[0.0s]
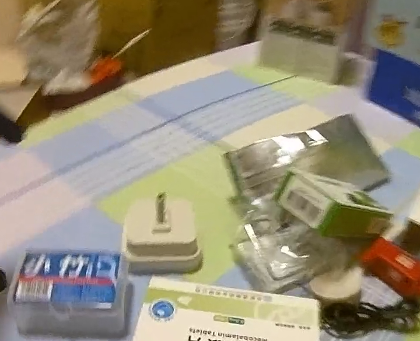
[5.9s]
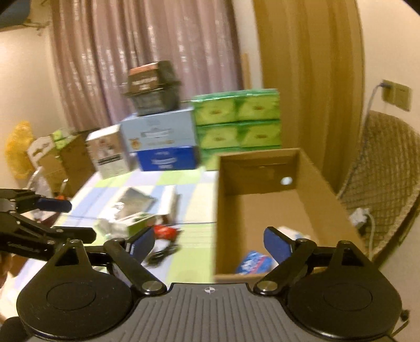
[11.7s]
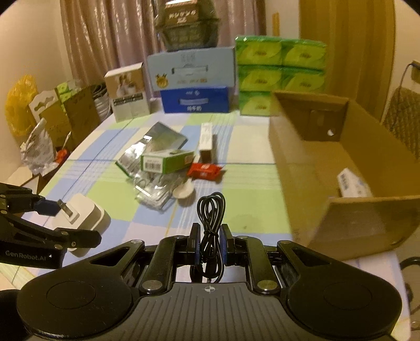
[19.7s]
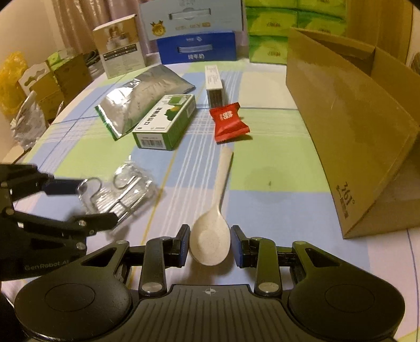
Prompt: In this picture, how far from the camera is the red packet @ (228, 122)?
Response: 25.5 cm

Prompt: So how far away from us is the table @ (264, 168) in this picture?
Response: 21.9 cm

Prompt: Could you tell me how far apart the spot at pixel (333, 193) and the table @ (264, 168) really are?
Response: 8.2 cm

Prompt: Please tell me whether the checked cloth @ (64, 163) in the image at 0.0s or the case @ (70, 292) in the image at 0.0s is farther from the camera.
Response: The checked cloth

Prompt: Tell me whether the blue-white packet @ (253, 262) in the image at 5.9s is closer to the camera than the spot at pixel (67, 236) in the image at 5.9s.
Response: No

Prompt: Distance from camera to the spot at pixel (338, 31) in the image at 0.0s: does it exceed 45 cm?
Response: Yes

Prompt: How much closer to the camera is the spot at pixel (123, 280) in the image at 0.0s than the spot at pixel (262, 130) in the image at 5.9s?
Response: 24.7 cm

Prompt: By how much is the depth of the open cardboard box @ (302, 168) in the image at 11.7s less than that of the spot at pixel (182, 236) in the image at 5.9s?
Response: 22.7 cm

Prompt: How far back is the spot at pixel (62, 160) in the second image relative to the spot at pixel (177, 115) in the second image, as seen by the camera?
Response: 47.3 cm

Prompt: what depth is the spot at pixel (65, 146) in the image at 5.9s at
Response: 110.1 cm

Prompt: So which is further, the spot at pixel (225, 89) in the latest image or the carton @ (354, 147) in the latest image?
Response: The spot at pixel (225, 89) in the latest image

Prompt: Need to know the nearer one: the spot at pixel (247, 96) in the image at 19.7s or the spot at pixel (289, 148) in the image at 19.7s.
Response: The spot at pixel (289, 148) in the image at 19.7s

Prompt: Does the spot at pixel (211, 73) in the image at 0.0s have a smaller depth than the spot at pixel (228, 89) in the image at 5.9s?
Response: Yes

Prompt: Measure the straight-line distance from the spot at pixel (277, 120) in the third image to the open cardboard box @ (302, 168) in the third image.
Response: 15.6 cm

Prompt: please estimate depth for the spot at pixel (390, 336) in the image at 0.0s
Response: 29.0 cm

